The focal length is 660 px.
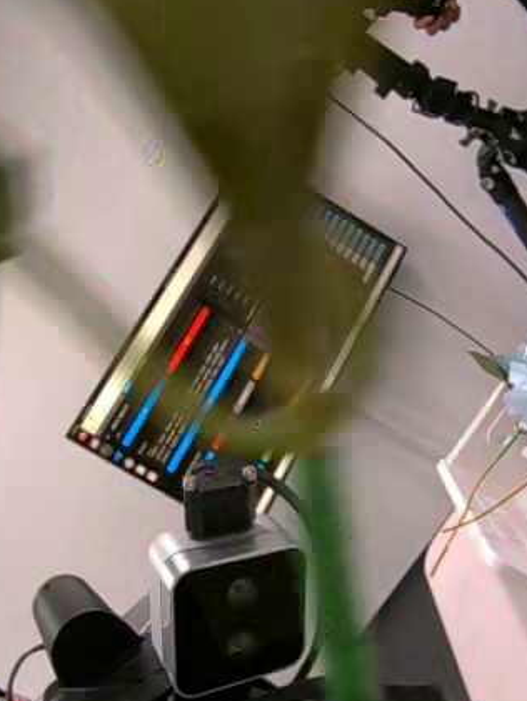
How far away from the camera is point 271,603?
179 millimetres

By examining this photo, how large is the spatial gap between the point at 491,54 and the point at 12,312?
184.9 cm

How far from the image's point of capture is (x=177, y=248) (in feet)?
7.591

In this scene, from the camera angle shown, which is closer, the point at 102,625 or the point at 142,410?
the point at 102,625

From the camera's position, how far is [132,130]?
2242mm

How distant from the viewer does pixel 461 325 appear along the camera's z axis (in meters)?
2.395

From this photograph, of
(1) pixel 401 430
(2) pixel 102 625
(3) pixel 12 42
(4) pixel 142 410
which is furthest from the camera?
(1) pixel 401 430

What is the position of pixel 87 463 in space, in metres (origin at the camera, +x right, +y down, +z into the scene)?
(-0.646, 0.417, 2.371)

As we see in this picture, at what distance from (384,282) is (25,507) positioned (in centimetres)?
153.4

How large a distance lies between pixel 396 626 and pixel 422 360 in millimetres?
1083

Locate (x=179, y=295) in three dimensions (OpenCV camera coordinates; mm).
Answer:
(-271, -175, 2110)

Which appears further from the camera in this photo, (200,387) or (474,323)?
(474,323)

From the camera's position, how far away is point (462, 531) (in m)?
0.990

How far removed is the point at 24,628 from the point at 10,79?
2001 mm

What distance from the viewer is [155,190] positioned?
2.279 m

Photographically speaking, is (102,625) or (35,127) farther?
(35,127)

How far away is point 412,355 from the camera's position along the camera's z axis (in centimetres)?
241.8

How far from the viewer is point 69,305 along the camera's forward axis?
2.338 m

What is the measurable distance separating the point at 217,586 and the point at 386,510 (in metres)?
2.546

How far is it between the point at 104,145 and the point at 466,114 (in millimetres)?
1526

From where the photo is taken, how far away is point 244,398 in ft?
6.903

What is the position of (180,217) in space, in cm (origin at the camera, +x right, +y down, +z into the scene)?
(-28.8, -46.2, 229.5)

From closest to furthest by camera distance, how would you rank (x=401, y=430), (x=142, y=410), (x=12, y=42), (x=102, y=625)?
(x=102, y=625), (x=142, y=410), (x=12, y=42), (x=401, y=430)
